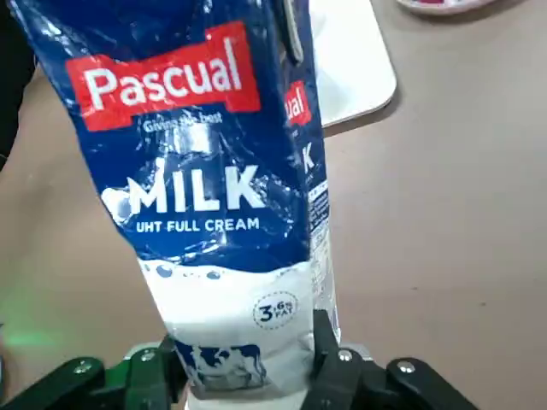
Could you estimate how far the spot at [269, 65] is from the camera? (in centimeters) No need to be exact. Leave out the unit.
7
Could you estimate how far the spot at [96, 132] is from the camera? (in centimeters) No need to be exact. Leave out the unit.
8
Could you estimate how far the milk carton at [214, 196] is from the camera? (in centimeters) No need to be exact. Leave out the unit.
8
Could you estimate how far the spot at [316, 244] is from the camera? (in centimeters) No need to be exact. Leave out the unit.
13
Could you estimate how far the spot at [450, 96] is from the camera? (in centimeters) No need to be exact. Leave out the unit.
37
Could you estimate how far the spot at [178, 360] is from the camera? (in centimeters) No need to be exact. Leave out the unit.
11
